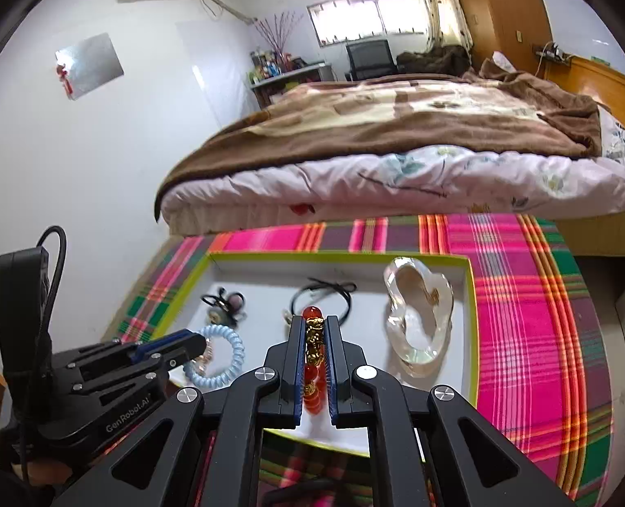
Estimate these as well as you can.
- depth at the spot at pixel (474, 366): 12 cm.
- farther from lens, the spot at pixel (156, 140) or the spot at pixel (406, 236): The spot at pixel (156, 140).
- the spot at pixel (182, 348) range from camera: 15 cm.
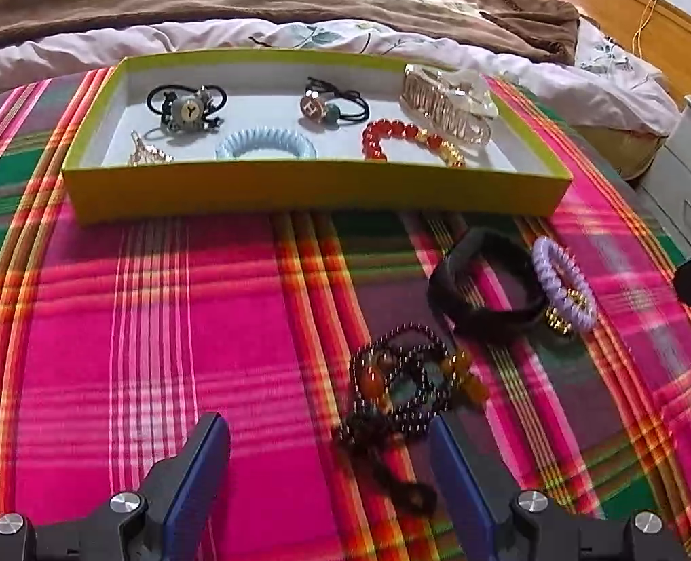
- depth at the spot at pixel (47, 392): 12 cm.
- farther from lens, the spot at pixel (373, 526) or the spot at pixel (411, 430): The spot at pixel (411, 430).
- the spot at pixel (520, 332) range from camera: 17 cm.
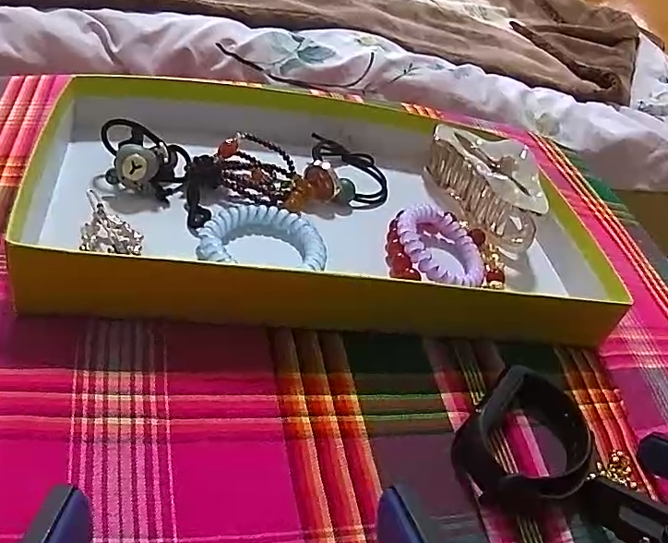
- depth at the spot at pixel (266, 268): 19 cm.
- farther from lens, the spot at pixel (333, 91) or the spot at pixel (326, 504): The spot at pixel (333, 91).
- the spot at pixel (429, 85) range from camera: 68 cm.
